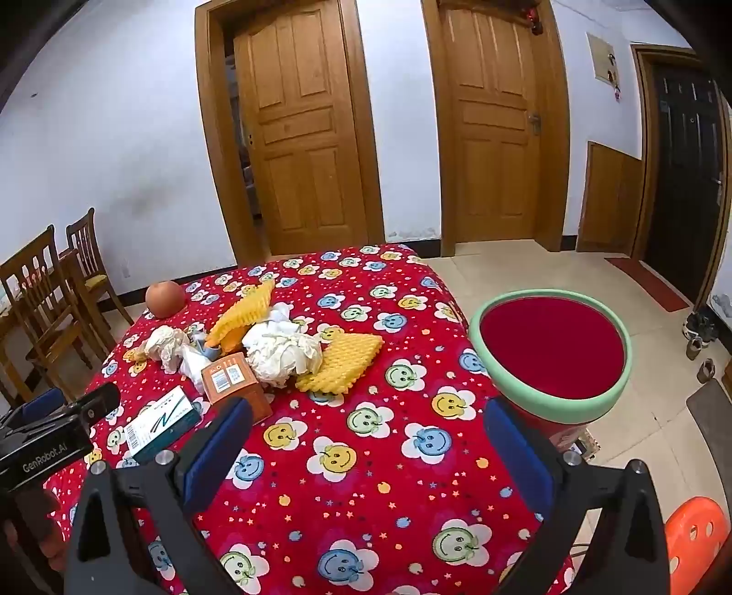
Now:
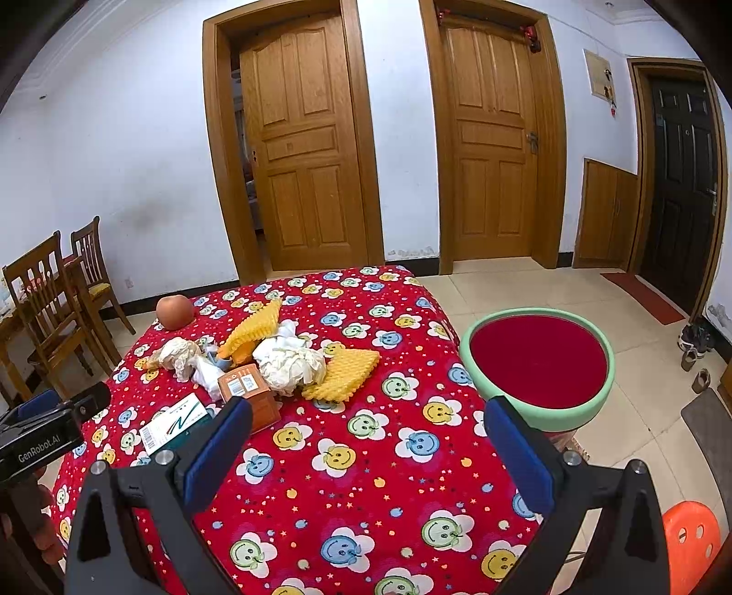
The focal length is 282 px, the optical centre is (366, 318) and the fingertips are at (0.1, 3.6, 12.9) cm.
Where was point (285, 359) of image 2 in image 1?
[276, 346]
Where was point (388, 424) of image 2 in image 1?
[393, 418]
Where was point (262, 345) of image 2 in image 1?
[252, 331]
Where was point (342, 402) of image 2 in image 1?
[340, 395]
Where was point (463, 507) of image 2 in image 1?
[479, 515]
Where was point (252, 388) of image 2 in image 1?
[238, 381]
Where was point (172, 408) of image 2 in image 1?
[157, 403]
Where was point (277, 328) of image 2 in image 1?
[268, 312]
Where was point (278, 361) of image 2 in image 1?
[267, 349]
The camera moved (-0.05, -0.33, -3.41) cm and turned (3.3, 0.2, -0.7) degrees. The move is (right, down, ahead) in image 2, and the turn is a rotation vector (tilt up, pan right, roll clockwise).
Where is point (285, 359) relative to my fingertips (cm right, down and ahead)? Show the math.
Same point in image 1: (276, 346)
Lens distortion: too large to triangulate
Depth ≈ 26.8 cm
Right of the camera ≈ -8.0 cm
Down from the camera ≈ 4.0 cm
Offset = (right, down, depth) − fingertips = (-8.0, 4.0, 26.8) − (0.1, 3.6, 12.9) = (-8.1, 0.4, 13.9) cm
Is that point where the fingertips would close? no
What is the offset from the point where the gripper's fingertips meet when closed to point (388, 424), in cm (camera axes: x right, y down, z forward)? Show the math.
Same point in image 1: (393, 418)
Lens distortion: small
Without the rotation = (393, 418) rotated by (-3.3, -0.2, 0.7) degrees = (391, 437)
Parallax in y = 437 − 424 = 13 px
Pixels from centre = 437 − 318 = 119 px
Depth = (focal length × move down − pixels from centre × move ahead) / parallax = (282 × (-0.33) − 119 × (-3.41)) / 13 = (-93.06 − (-405.79)) / 13 = 312.73 / 13 = 24.1 cm
Right of the camera ≈ 2.0 cm
Down from the camera ≈ 9.6 cm
Offset = (right, down, depth) − fingertips = (2.0, 9.6, 24.1) − (0.1, 3.6, 12.9) = (1.9, 6.0, 11.2) cm
Is that point where the fingertips would close? no
